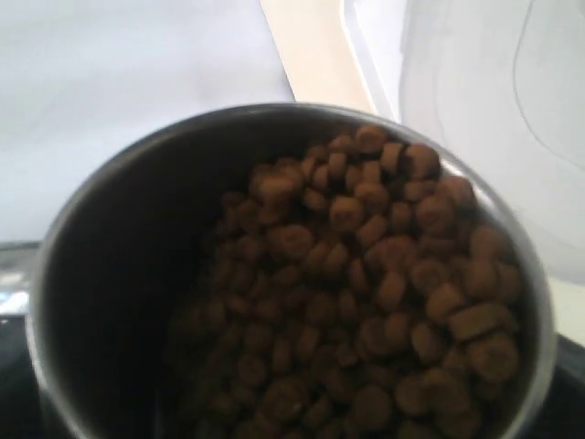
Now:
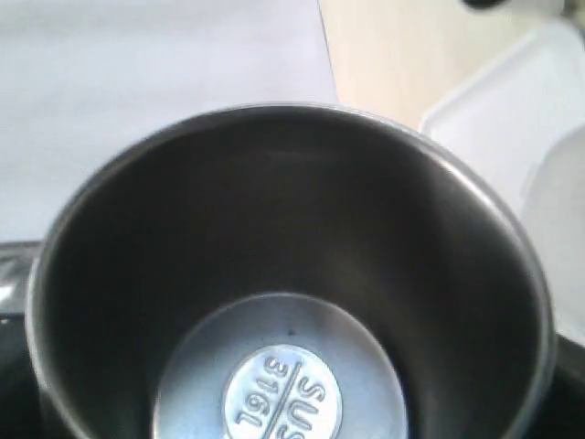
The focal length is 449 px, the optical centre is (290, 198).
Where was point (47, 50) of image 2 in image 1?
out of view
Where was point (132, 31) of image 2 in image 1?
out of view
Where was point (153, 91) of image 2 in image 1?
[28, 19]
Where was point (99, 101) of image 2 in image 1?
out of view
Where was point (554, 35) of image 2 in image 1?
out of view
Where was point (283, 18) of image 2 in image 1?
out of view
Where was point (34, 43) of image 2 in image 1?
out of view
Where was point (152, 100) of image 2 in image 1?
[29, 31]
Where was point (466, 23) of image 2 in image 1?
out of view
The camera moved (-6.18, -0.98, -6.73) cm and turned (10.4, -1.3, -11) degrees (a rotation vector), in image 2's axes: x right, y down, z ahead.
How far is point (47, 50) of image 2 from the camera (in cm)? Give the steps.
Same point in image 1: out of view, so can't triangulate
Depth by eye ~ 59.4 cm
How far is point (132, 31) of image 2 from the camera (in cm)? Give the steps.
Same point in image 1: out of view, so can't triangulate
Depth by eye ~ 63.4 cm
